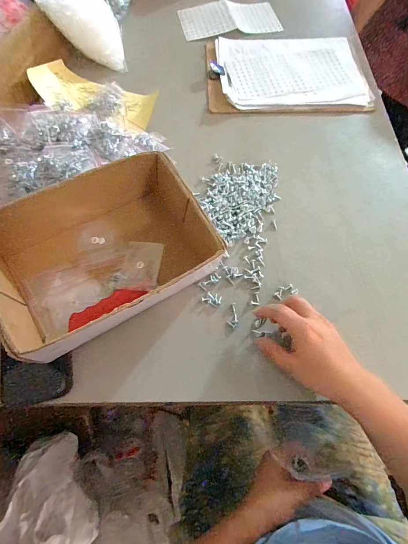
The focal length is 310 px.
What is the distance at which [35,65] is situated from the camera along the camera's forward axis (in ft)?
1.851

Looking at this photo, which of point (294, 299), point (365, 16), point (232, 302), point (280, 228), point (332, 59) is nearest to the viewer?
point (294, 299)

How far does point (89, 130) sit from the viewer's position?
1.695ft

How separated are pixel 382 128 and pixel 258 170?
253 mm

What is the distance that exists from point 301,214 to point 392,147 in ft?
0.732

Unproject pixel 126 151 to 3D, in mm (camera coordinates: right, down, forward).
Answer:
(-128, -198, 513)

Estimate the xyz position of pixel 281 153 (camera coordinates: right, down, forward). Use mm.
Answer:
(134, -206, 539)

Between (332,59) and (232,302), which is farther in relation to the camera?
(332,59)

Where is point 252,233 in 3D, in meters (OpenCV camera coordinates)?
(0.074, -0.058, 0.475)

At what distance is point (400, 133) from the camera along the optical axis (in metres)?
1.318

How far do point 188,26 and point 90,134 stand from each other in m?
0.437

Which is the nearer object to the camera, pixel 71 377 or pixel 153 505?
pixel 71 377

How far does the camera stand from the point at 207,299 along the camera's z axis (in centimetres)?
43.1

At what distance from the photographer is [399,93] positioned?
1.201 m

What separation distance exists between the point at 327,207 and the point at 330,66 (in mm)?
376

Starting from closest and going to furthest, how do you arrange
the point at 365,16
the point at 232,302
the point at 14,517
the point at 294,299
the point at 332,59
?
1. the point at 294,299
2. the point at 232,302
3. the point at 14,517
4. the point at 332,59
5. the point at 365,16

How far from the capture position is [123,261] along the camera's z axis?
42.3cm

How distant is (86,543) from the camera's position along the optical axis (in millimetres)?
564

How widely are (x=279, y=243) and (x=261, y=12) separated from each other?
654 millimetres

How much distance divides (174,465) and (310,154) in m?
0.654

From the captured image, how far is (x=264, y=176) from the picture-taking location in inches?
20.56

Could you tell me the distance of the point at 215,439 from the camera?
1.702 feet

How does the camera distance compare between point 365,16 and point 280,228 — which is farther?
point 365,16
